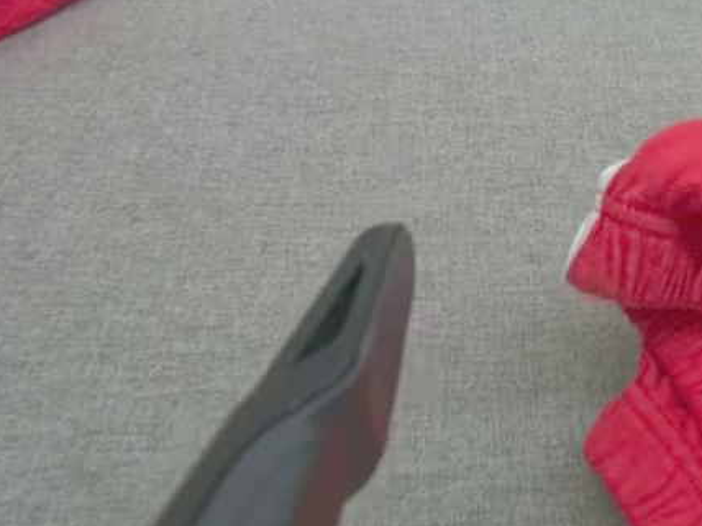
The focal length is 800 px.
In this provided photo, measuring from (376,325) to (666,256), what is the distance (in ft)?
0.247

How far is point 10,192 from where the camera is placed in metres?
0.261

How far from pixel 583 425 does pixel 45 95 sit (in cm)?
20.9

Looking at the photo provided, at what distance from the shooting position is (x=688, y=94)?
0.260 m

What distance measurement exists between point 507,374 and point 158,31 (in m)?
0.202

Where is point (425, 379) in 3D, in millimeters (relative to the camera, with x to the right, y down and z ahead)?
(18, 27, 196)

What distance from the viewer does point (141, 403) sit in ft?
0.670

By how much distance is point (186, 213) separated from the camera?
9.62 inches

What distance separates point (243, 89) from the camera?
0.939 feet

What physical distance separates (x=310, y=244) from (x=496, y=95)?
0.087m

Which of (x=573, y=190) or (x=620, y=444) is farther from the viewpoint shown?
(x=573, y=190)

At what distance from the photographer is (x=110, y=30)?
32.6cm

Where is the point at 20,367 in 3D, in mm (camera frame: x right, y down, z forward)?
(-74, 23, 216)

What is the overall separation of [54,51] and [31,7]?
26mm

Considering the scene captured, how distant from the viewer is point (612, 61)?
279 mm

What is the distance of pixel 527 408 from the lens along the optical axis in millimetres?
186

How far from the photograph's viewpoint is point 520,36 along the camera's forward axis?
11.70 inches

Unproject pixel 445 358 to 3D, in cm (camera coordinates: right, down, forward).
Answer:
(2.3, 2.3, 19.9)

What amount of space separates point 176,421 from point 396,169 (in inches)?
3.66
